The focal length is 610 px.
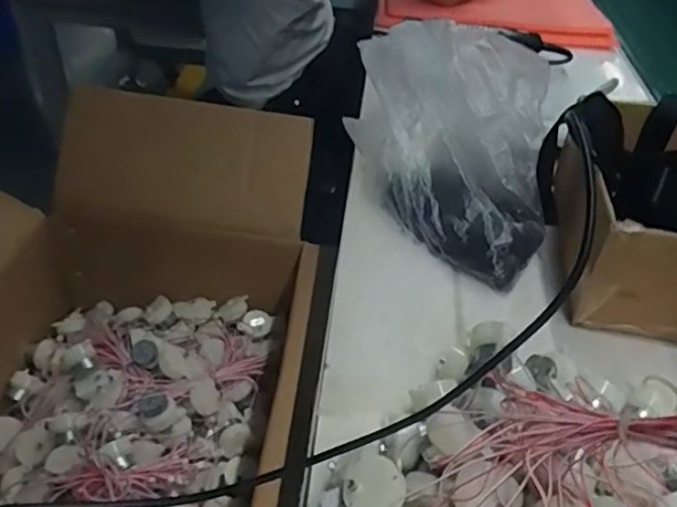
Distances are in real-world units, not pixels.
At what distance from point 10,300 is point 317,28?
69.6 centimetres

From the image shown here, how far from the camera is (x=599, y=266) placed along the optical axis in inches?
17.09

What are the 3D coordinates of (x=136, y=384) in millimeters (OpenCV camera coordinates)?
(-193, 126, 601)

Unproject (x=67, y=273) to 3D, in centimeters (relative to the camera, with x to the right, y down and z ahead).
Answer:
(-28.9, 2.1, 67.2)

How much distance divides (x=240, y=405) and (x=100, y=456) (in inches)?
5.62

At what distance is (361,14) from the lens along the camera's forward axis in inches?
57.30

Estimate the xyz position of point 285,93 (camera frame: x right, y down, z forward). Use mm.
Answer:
(-97, -297, 1137)

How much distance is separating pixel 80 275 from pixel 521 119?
482 millimetres

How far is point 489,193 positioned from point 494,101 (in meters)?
0.08

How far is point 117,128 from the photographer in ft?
2.19

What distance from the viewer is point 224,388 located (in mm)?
622

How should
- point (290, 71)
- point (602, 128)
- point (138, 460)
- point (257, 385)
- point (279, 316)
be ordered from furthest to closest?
point (290, 71) → point (279, 316) → point (257, 385) → point (138, 460) → point (602, 128)

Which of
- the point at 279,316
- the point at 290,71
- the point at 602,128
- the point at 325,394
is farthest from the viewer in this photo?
the point at 290,71

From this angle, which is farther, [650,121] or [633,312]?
[650,121]

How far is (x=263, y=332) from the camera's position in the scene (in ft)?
2.26

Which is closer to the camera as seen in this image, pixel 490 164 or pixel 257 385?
pixel 490 164

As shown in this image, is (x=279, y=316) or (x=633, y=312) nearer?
(x=633, y=312)

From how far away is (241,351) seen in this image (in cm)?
65.3

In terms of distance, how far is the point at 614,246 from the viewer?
16.49 inches

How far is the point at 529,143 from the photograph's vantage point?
534 mm

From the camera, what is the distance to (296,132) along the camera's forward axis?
27.52 inches

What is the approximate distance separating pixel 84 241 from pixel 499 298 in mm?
434

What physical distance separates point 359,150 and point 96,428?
35.8 cm
